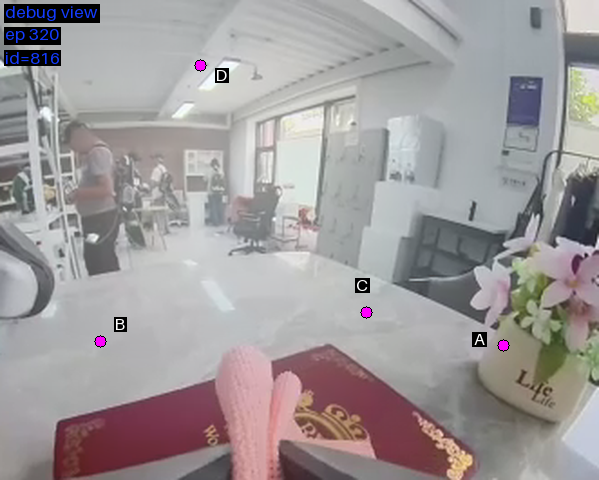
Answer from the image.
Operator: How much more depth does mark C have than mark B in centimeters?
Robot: 15.3 centimetres
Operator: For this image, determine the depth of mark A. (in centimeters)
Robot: 24.4 centimetres
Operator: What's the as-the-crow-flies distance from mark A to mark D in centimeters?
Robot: 449.5 centimetres
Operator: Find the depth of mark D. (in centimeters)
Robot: 356.8 centimetres
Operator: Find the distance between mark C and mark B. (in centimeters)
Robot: 37.7 centimetres
